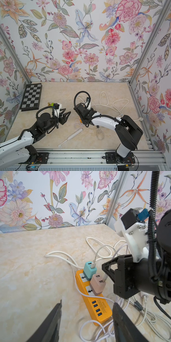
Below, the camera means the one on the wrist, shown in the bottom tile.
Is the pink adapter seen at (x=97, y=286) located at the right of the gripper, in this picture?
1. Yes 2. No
1. Yes
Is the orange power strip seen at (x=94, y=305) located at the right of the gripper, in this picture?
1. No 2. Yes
2. Yes
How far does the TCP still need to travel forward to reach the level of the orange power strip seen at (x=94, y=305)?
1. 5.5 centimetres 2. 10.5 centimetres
2. 10.5 centimetres
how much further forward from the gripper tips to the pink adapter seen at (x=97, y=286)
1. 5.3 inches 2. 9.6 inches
1. 5.3 inches
